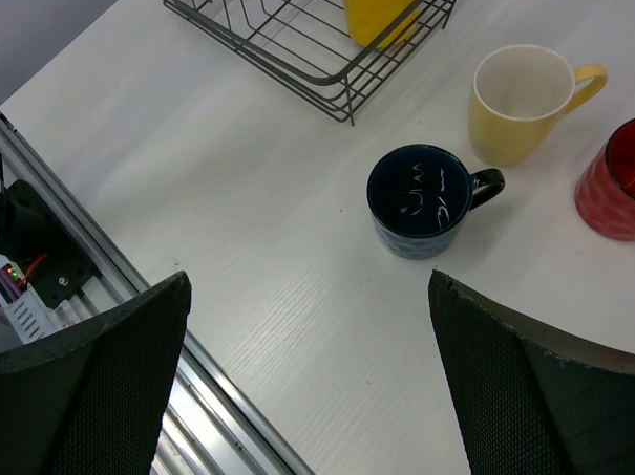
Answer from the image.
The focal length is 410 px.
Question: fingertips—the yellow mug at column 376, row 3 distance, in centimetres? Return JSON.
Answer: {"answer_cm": 38.5}

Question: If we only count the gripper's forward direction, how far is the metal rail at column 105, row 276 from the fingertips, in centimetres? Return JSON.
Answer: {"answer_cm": 18.9}

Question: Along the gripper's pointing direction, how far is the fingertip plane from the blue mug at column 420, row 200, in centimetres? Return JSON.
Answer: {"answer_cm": 21.4}

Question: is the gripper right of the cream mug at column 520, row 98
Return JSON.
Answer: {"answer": false}

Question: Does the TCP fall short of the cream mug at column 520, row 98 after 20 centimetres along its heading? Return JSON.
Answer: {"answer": true}

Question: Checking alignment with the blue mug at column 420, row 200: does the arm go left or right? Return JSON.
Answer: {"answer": "right"}

